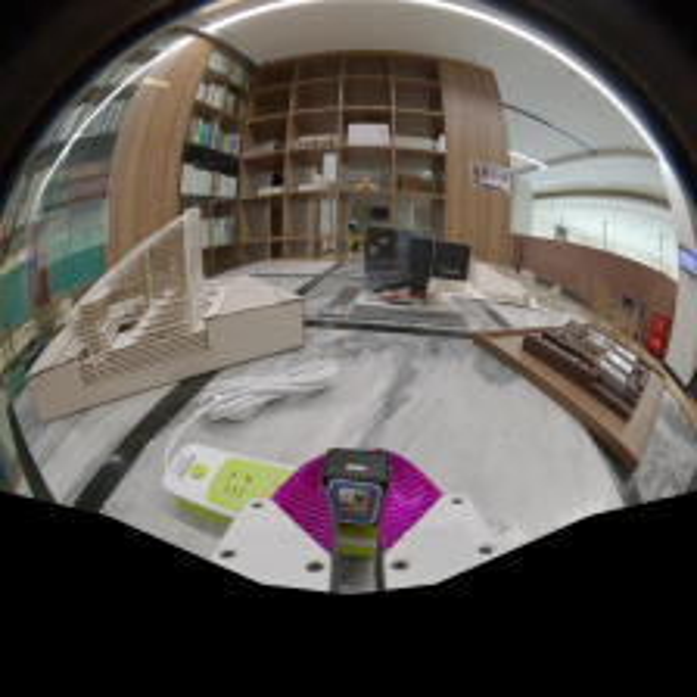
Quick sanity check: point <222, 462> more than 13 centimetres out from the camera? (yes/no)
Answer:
yes
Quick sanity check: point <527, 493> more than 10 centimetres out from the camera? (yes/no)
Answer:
yes
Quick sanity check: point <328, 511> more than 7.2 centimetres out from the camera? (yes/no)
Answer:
yes
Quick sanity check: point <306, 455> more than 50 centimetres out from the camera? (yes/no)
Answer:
no
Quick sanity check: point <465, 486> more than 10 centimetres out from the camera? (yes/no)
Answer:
yes
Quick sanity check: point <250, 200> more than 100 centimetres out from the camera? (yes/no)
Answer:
yes
